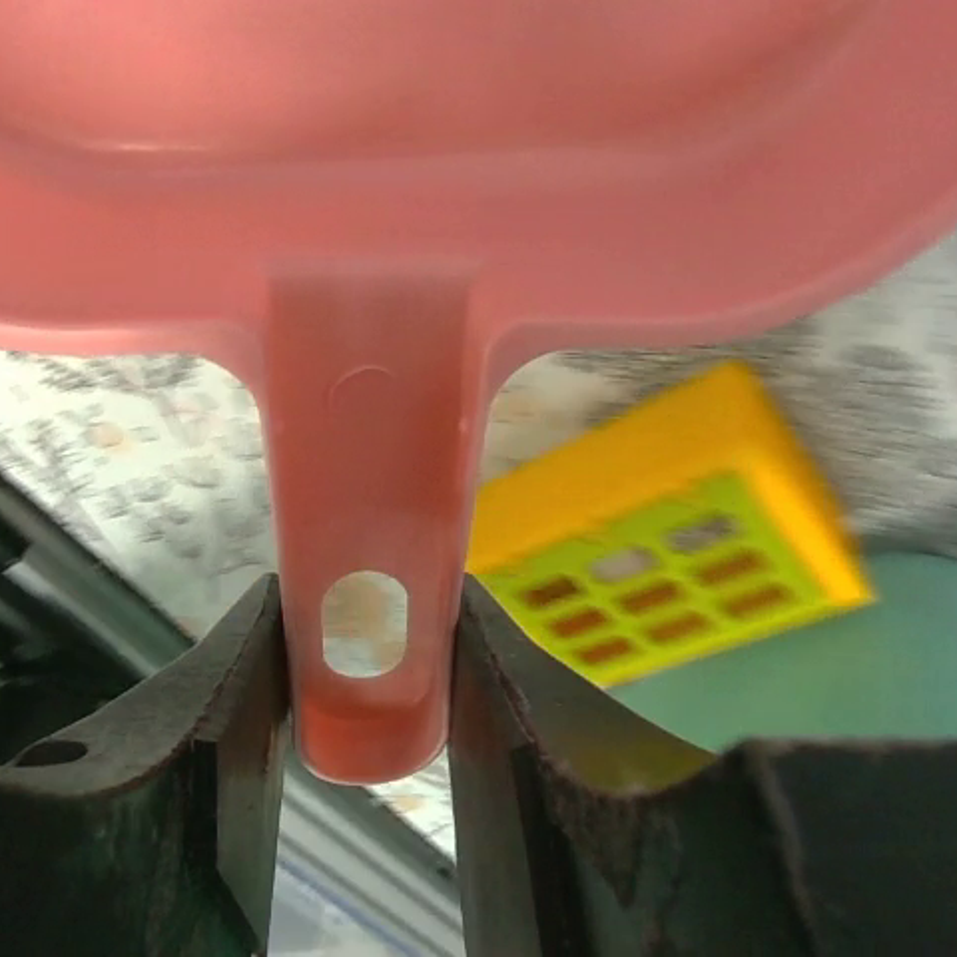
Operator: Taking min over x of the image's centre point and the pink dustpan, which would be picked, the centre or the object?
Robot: the object
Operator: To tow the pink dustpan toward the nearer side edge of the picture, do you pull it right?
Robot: no
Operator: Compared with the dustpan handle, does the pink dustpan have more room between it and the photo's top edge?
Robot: no
